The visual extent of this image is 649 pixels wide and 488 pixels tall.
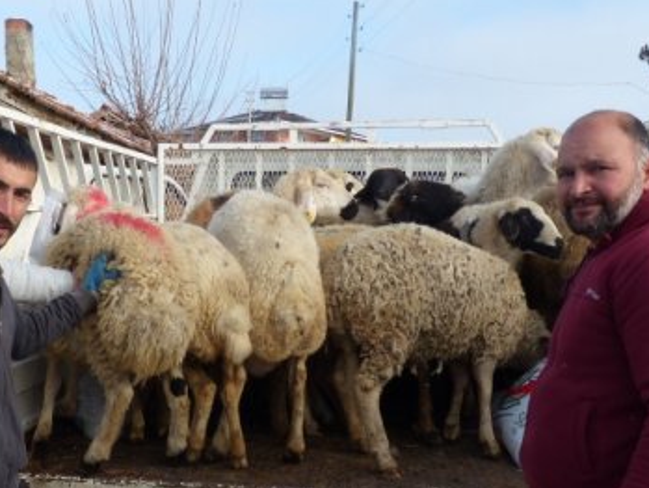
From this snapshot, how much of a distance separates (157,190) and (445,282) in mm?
3436

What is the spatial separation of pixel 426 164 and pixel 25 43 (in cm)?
775

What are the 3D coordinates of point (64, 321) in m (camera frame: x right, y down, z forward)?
(-0.95, 0.28, 2.95)

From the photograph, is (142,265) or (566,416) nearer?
(566,416)

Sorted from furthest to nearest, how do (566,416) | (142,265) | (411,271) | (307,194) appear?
(307,194), (411,271), (142,265), (566,416)

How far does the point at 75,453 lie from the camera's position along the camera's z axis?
3.95 metres

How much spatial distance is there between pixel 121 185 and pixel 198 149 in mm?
1150

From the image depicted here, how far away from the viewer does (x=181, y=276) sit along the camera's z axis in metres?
3.73

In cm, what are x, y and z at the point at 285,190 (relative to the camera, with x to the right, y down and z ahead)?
(-30, -40, 634)

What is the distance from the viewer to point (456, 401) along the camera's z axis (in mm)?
4831

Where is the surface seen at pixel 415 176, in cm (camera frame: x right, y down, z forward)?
(82, -61, 782)

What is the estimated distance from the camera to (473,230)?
5.40m

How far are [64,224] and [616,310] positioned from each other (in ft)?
9.61

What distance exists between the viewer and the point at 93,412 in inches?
168

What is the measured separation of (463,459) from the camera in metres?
4.27

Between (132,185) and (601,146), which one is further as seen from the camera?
(132,185)

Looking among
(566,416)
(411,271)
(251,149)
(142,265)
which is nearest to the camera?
(566,416)

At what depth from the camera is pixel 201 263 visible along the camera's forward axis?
12.9 ft

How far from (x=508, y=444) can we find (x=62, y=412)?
2.36 m

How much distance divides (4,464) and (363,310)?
7.60 feet

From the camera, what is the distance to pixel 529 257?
17.6ft

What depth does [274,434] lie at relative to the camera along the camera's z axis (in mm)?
4632

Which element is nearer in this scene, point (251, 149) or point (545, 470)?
point (545, 470)
